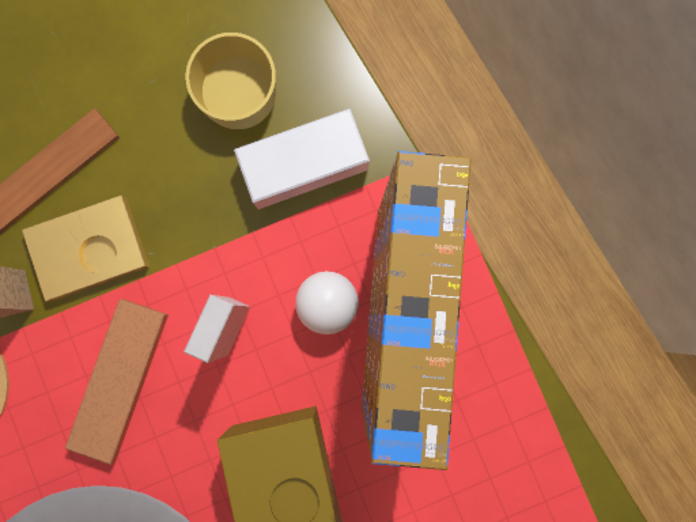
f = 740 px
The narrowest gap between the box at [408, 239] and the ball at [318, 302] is 0.9 cm.
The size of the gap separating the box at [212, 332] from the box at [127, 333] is 3.4 cm.
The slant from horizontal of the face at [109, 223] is 0°.
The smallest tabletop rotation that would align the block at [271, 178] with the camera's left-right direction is 20°.
